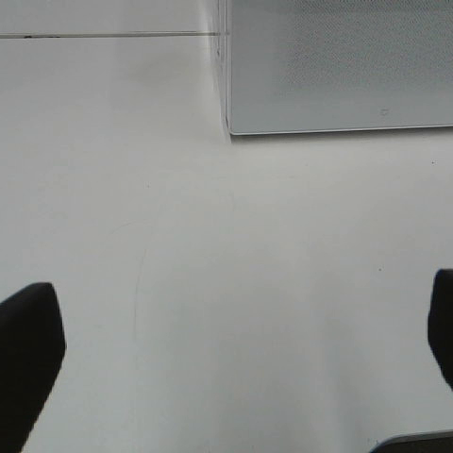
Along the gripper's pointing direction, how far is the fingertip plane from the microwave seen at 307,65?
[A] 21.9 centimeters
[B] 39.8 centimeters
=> [B] 39.8 centimeters
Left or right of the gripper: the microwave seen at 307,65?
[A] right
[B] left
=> [A] right
